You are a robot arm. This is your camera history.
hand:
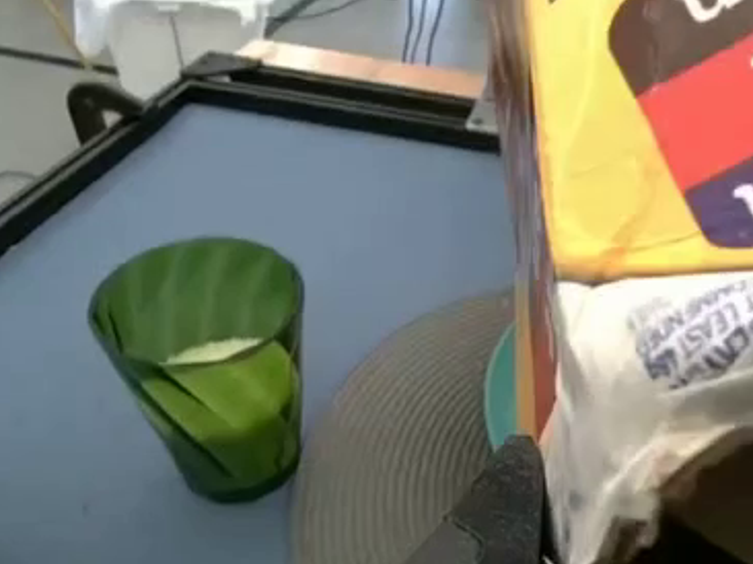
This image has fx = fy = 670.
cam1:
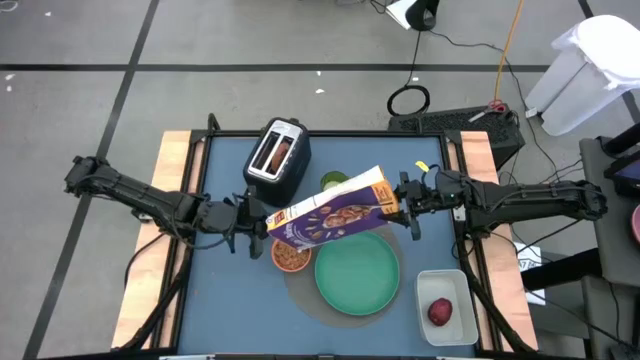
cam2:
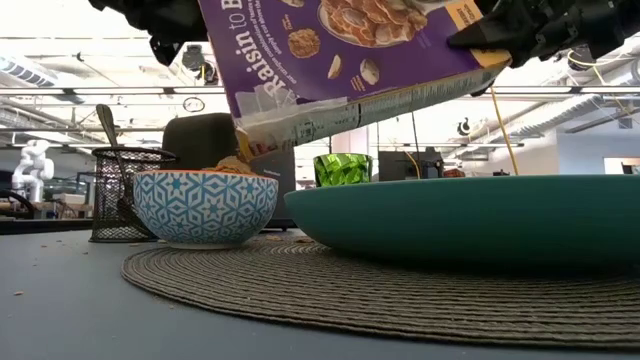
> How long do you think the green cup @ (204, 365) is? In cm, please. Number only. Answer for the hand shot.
12.9
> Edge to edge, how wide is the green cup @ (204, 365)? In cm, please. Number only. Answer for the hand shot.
8.2
